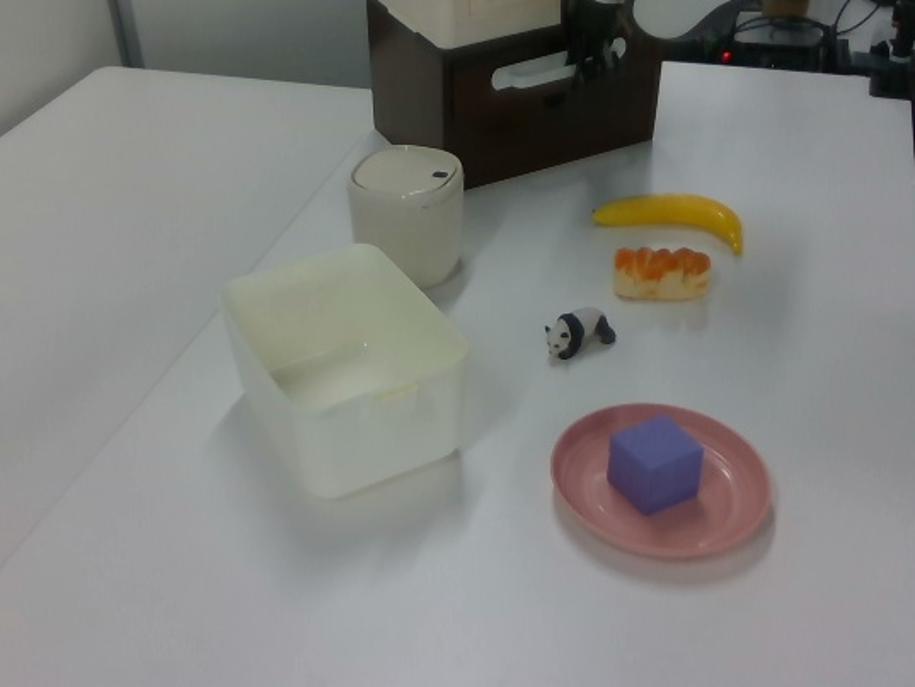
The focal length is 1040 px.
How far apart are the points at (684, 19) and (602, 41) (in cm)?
22.1
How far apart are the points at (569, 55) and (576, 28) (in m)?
0.06
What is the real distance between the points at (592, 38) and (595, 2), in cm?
7.1
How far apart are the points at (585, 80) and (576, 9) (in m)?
0.14
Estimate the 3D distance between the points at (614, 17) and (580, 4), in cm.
4.5
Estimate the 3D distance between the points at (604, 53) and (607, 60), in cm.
1.1
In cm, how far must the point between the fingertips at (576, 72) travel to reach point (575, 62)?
1.4
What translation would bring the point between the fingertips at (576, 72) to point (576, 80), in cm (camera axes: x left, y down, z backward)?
0.3, 1.5, 1.6
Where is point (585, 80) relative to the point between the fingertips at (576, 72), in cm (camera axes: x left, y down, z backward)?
-0.8, 1.6, 1.9
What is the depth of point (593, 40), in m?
1.30
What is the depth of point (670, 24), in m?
1.09
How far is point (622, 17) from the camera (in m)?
1.27
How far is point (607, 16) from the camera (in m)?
1.26
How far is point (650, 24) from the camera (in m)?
1.10
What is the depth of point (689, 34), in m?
1.10
